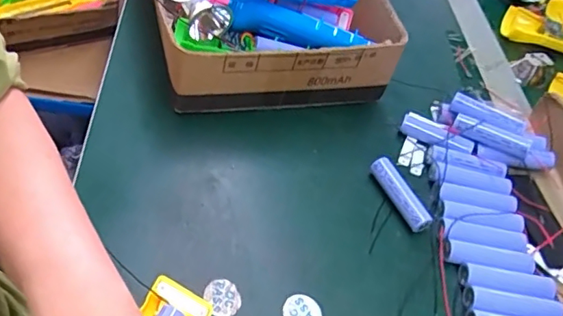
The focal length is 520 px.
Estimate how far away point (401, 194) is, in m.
0.421
